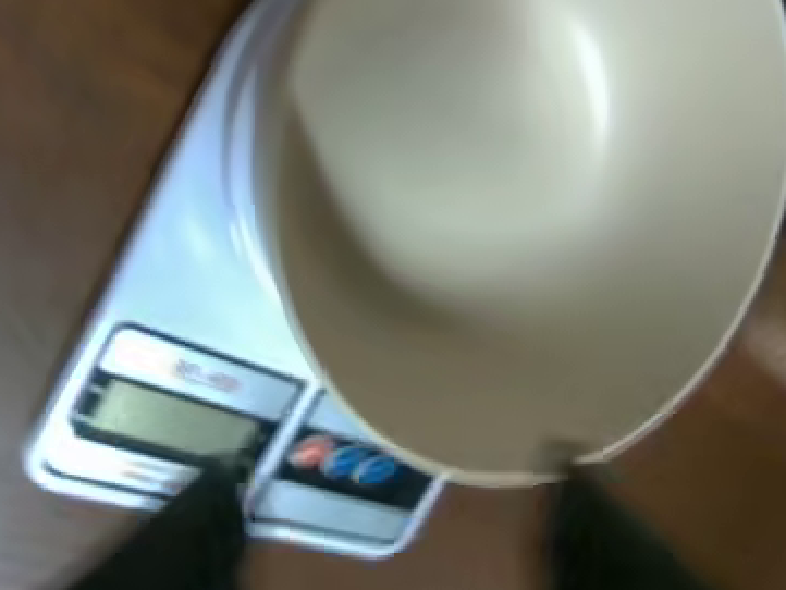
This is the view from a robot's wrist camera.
So is the white scale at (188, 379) left of the fingers, or right of them? Left, judging by the image.
Distance the end effector must still advance to draw level with the white scale? The white scale is 11.5 centimeters ahead.
